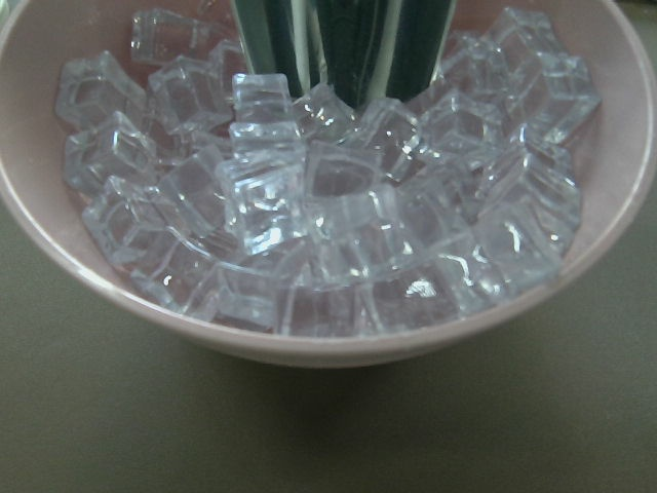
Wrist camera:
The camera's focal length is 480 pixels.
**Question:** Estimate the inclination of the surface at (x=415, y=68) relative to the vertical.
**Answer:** 18 degrees

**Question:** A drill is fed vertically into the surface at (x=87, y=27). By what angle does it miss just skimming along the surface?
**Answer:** 22 degrees

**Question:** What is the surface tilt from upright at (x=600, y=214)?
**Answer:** 15 degrees

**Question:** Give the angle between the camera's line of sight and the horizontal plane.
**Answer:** 61 degrees

